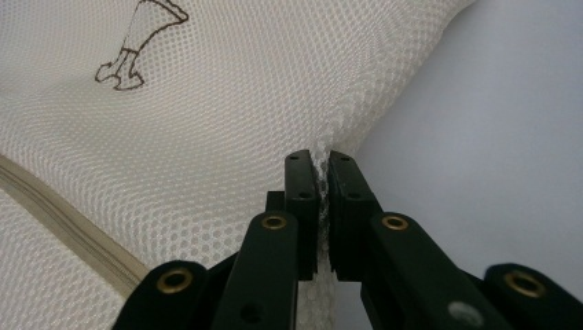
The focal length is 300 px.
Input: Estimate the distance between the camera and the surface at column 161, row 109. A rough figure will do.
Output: about 18 cm
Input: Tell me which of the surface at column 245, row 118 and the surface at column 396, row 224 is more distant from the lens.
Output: the surface at column 245, row 118
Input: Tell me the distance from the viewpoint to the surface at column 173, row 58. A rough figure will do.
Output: about 19 cm
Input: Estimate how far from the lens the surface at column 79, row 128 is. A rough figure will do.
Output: about 18 cm
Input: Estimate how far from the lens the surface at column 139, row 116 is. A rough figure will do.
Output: about 18 cm
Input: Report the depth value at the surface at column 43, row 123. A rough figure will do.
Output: about 18 cm
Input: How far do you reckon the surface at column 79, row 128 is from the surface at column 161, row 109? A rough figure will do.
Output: about 5 cm
